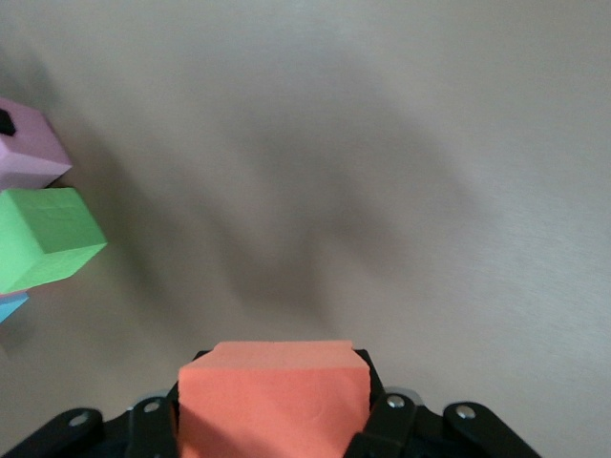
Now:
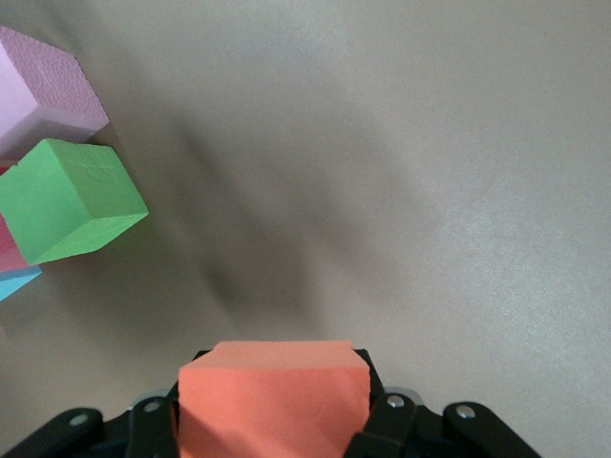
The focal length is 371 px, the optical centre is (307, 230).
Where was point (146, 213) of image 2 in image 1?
[105, 243]
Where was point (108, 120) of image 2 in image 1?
[71, 165]
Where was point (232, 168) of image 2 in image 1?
[168, 201]
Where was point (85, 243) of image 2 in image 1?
[52, 273]
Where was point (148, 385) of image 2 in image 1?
[117, 395]
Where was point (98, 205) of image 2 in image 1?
[53, 241]
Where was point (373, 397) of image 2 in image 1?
on the gripper
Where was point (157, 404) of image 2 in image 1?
on the gripper
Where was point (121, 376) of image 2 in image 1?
[95, 387]
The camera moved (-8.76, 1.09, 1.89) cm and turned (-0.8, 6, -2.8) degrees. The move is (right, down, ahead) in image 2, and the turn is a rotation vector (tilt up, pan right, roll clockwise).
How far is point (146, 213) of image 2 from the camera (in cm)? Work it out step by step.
Match in image 1: (105, 243)
Lens distortion: small
Without the rotation = (105, 243) rotated by (0.8, -6, 2.8) degrees = (51, 227)
Parallax in x = 51 - 146 = -95 px
Pixels from centre = 51 - 307 = -256 px
Depth = (focal length * move right - pixels from centre * move ahead) / parallax = (371 * (-8.76) - (-256) * 1.89) / (-95) = (-3249.96 - (-483.84)) / (-95) = -2766.12 / (-95) = 29.1 cm
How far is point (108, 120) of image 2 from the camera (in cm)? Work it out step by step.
Match in image 1: (71, 165)
Lens distortion: small
Without the rotation = (71, 165) rotated by (0.8, -6, 2.8) degrees = (16, 141)
Parallax in x = 16 - 108 = -92 px
Pixels from centre = 16 - 307 = -291 px
Depth = (focal length * move right - pixels from centre * move ahead) / parallax = (371 * (-8.76) - (-291) * 1.89) / (-92) = (-3249.96 - (-549.99)) / (-92) = -2699.97 / (-92) = 29.3 cm
